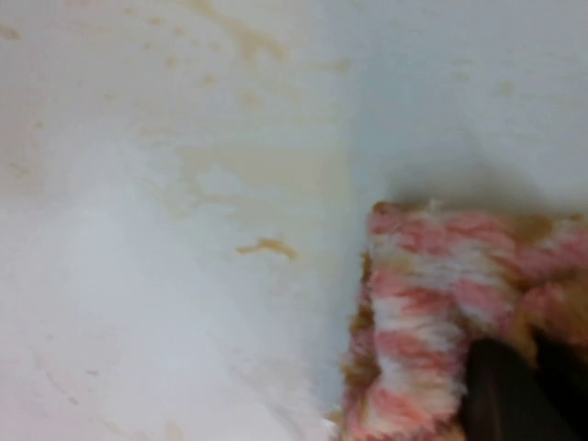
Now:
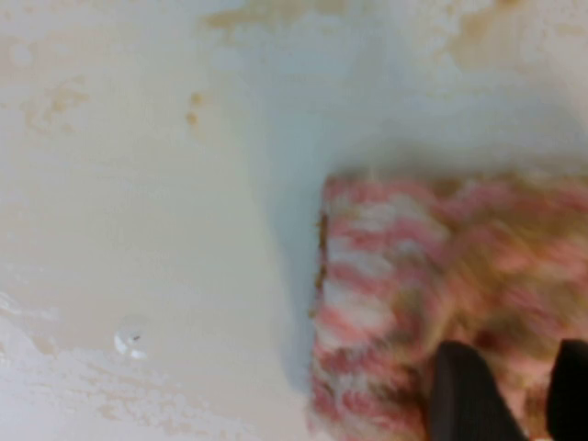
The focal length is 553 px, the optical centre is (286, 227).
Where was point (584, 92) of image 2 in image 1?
out of view
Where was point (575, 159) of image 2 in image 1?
out of view
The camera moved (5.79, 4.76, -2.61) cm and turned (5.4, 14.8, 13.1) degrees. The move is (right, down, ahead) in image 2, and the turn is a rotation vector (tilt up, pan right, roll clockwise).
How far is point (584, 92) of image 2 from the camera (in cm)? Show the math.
Match in image 1: out of view, so can't triangulate
Depth by eye ≈ 16.2 cm
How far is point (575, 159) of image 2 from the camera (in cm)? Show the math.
Match in image 1: out of view, so can't triangulate
Depth by eye ≈ 16.4 cm
